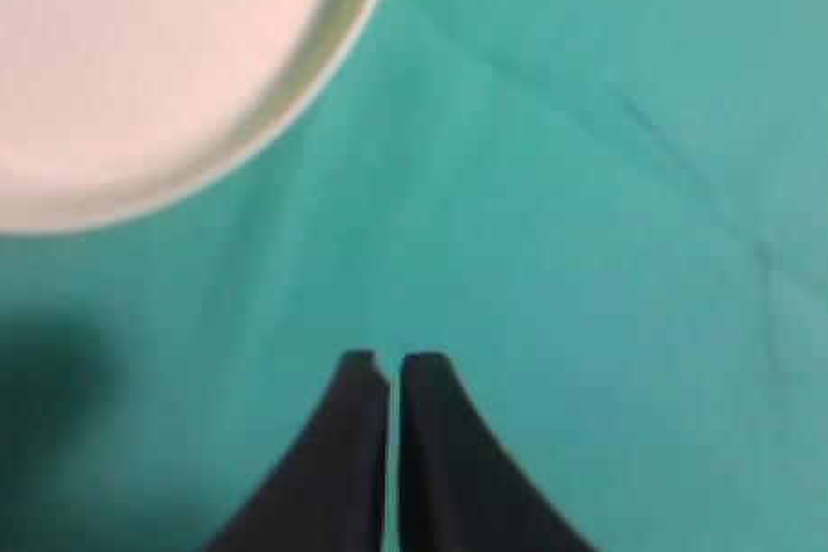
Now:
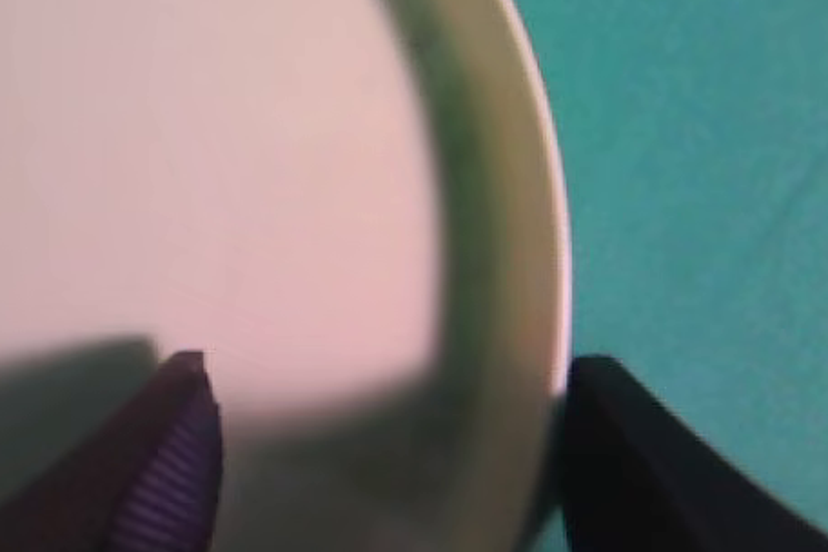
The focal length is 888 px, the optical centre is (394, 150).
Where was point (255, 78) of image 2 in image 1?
out of view
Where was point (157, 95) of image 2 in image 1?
out of view
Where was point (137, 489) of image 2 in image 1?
on the gripper
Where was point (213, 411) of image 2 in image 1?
on the gripper
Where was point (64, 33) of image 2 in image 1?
out of view
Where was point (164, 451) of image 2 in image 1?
on the gripper
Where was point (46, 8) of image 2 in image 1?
out of view
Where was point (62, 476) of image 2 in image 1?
on the gripper
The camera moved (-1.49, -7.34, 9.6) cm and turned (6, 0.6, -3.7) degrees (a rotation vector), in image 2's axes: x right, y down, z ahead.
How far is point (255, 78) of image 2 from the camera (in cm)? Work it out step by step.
In image 1: out of view, so can't triangulate
Estimated depth ~ 13.1 cm
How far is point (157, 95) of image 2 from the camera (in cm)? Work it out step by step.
In image 1: out of view, so can't triangulate
Estimated depth ~ 13.0 cm
